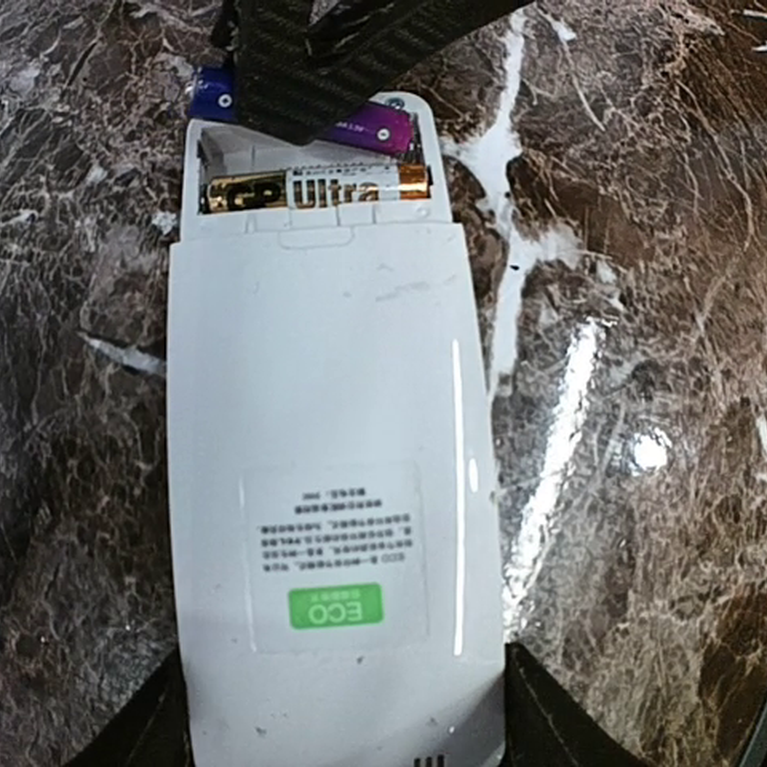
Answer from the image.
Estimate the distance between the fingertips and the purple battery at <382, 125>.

Approx. 10.4 cm

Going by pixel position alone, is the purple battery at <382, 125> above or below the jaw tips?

Above

